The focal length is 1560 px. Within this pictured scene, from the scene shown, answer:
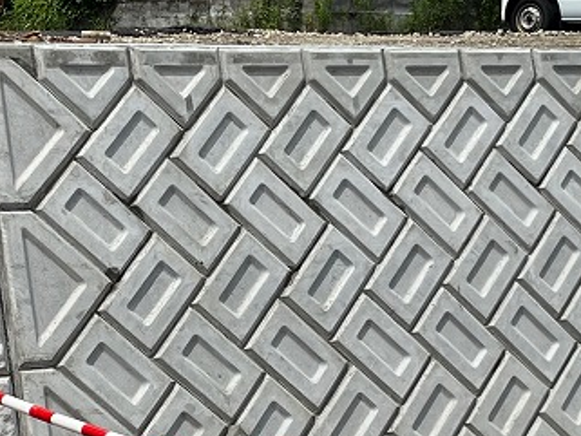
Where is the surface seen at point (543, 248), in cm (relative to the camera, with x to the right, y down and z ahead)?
(145, 18, 891)

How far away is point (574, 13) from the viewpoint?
16617mm

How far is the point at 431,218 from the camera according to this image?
8.48 m

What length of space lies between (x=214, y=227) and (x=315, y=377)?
95cm

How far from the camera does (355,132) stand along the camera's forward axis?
828 cm

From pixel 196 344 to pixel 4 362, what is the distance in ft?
3.37

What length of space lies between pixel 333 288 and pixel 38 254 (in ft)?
5.47

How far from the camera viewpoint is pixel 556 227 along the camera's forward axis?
8.96 m

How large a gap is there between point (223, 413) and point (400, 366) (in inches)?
43.8

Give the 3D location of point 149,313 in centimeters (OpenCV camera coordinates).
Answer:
(-68, 46, 750)

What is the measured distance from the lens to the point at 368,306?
8.21 meters

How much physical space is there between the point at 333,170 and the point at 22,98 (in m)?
1.76

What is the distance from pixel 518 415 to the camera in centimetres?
869

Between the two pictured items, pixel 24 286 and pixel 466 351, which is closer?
pixel 24 286

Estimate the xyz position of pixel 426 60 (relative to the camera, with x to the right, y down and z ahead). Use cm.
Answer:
(74, -85, 858)

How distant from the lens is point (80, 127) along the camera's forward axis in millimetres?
7400

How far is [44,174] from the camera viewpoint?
7.26 m

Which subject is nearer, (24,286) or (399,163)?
(24,286)

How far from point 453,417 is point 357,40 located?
13.9 ft

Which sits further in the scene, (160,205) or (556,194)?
(556,194)

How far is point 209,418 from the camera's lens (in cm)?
765
